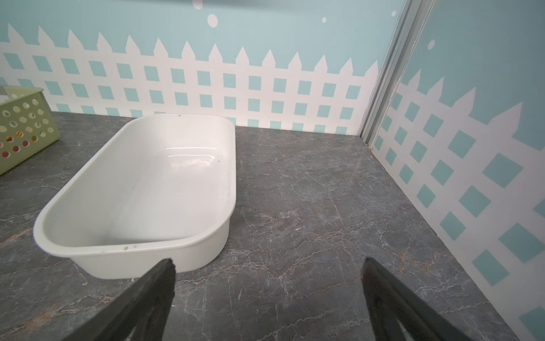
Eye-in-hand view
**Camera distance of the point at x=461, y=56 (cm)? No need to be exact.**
29 cm

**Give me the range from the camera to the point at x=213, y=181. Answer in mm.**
302 mm

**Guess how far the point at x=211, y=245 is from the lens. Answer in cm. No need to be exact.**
18 cm

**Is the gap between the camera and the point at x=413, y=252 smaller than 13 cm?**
no

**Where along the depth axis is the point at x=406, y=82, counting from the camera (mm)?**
401 mm

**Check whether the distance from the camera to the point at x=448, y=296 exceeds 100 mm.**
yes

